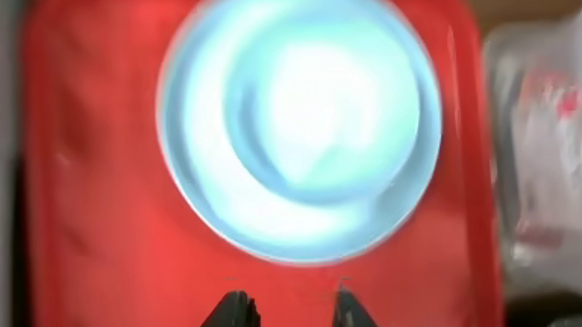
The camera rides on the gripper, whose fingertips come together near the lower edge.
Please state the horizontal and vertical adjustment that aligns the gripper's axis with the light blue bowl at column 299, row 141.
right 0.003 m, down 0.065 m
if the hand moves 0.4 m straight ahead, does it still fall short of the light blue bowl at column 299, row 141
no
